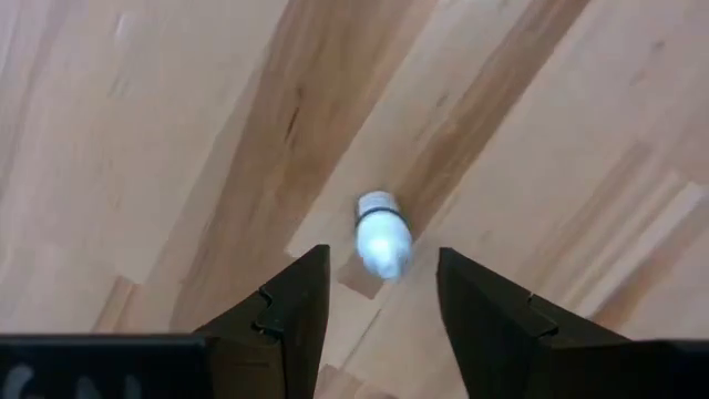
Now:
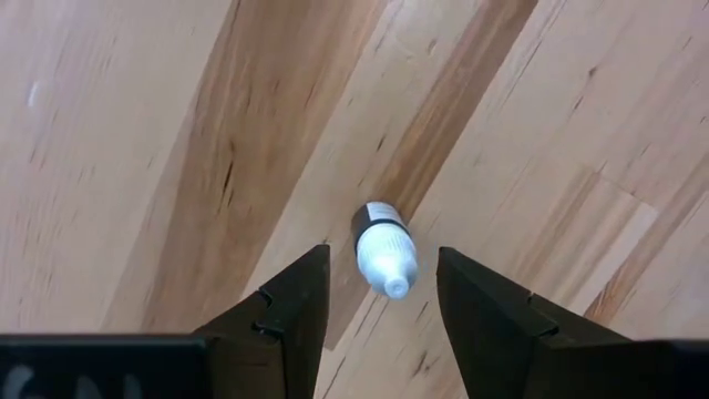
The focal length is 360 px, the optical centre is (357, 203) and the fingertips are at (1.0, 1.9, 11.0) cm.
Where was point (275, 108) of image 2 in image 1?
[342, 61]
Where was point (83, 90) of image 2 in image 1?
[167, 26]
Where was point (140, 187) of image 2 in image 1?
[209, 123]
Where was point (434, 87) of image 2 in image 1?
[494, 54]
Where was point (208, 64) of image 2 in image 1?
[288, 6]
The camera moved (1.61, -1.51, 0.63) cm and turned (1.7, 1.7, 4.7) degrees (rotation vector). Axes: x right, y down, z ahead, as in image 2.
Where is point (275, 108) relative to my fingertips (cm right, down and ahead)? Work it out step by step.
In image 1: (342, 61)
Lens distortion: small
With the camera's turn undone = (342, 61) rotated by (-1.7, -1.7, -4.7) degrees = (320, 75)
Disparity in x = 320 - 275 = 45 px
Pixels from centre = 320 - 357 = -37 px
Depth = (focal length * move right - pixels from centre * move ahead) / disparity = (360 * 1.61 - (-37) * 0.63) / 45 = (579.6 - (-23.31)) / 45 = 602.91 / 45 = 13.4 cm
Right of the camera = (x - centre x) * depth / focal length = (275 - 357) * 13.4 / 360 = -3.1 cm
Down from the camera = (y - centre y) * depth / focal length = (108 - 203) * 13.4 / 360 = -3.5 cm
Offset = (right, down, depth) - fingertips = (-3.1, -3.5, 13.4) - (1.0, 1.9, 11.0) = (-4.1, -5.4, 2.4) cm
Would closing now pinch that exact spot? no
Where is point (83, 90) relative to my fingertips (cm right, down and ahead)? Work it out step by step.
In image 1: (167, 26)
Lens distortion: small
With the camera's turn undone = (167, 26) rotated by (-1.7, -1.7, -4.7) degrees = (142, 53)
Disparity in x = 142 - 83 = 59 px
Pixels from centre = 142 - 357 = -215 px
Depth = (focal length * move right - pixels from centre * move ahead) / disparity = (360 * 1.61 - (-215) * 0.63) / 59 = (579.6 - (-135.45)) / 59 = 715.05 / 59 = 12.1 cm
Right of the camera = (x - centre x) * depth / focal length = (83 - 357) * 12.1 / 360 = -9.2 cm
Down from the camera = (y - centre y) * depth / focal length = (90 - 203) * 12.1 / 360 = -3.8 cm
Offset = (right, down, depth) - fingertips = (-9.2, -3.8, 12.1) - (1.0, 1.9, 11.0) = (-10.2, -5.7, 1.1) cm
Would closing now pinch that exact spot? no
